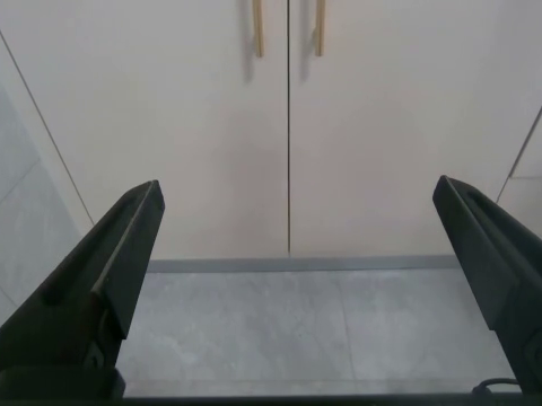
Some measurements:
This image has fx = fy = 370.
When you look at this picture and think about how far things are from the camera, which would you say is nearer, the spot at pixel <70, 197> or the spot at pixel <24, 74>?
The spot at pixel <24, 74>, by the look of it.
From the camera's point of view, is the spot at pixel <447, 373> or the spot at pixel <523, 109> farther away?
That's the spot at pixel <447, 373>.
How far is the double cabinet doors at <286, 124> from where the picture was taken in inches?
It's 24 inches away.
